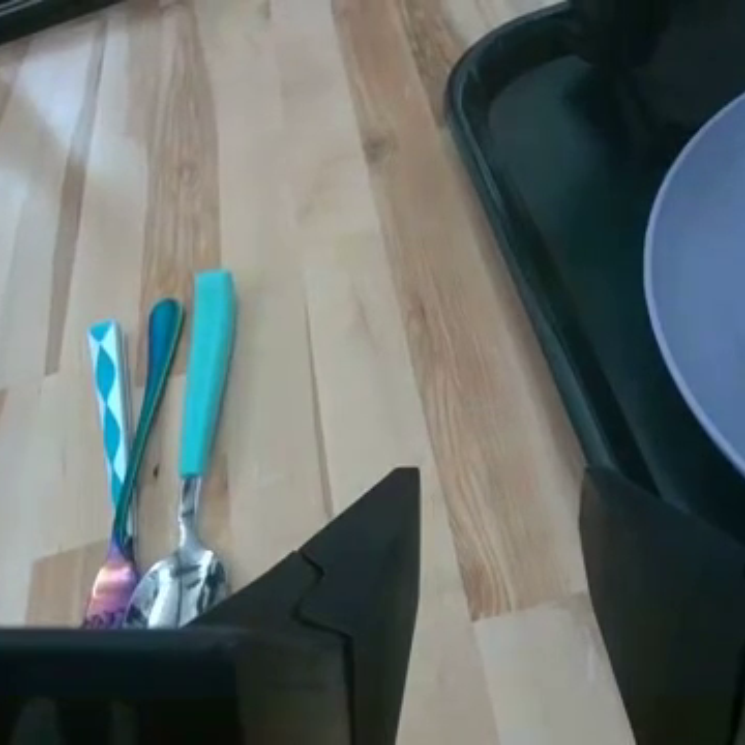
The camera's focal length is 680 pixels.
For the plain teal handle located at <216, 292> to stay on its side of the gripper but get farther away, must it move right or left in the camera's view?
Left
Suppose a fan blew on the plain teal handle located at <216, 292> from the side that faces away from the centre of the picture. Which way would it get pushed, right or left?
Right
